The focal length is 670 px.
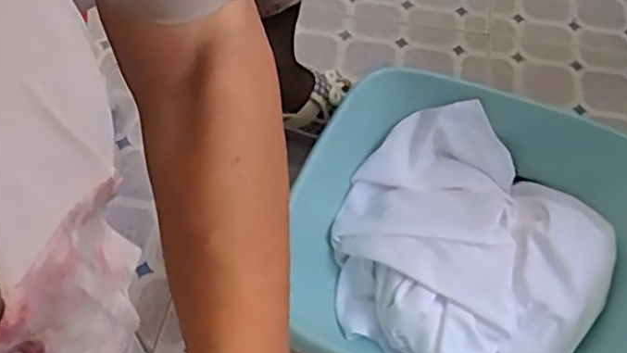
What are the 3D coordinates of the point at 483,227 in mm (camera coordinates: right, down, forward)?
(166, 49, 644)

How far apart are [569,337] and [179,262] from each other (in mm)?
411

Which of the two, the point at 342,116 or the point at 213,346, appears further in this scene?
the point at 342,116

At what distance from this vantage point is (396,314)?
60.7 centimetres

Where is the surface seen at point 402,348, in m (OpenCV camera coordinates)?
(0.081, 0.156, 0.605)

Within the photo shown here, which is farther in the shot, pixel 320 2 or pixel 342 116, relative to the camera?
pixel 320 2

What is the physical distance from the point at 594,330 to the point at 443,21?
484mm

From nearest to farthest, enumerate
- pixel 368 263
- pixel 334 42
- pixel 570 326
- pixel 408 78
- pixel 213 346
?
pixel 213 346
pixel 570 326
pixel 368 263
pixel 408 78
pixel 334 42

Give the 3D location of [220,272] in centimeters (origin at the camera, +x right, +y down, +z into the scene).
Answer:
(-4.3, 4.5, 31.4)

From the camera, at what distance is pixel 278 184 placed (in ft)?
1.140

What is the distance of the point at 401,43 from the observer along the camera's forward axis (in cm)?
87.7

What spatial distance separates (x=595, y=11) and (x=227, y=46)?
769mm

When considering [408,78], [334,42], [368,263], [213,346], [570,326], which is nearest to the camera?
[213,346]

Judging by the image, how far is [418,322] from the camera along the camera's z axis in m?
0.595

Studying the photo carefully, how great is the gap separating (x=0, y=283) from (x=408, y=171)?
55.2 cm

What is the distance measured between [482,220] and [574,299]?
0.367 ft

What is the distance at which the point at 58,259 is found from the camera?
0.187 m

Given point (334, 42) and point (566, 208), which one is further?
point (334, 42)

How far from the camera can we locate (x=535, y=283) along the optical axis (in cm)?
60.4

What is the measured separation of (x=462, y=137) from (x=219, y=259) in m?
0.434

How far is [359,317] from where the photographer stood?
2.076 ft

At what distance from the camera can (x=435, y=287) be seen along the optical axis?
0.603 m

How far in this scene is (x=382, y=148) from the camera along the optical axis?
70.5 cm
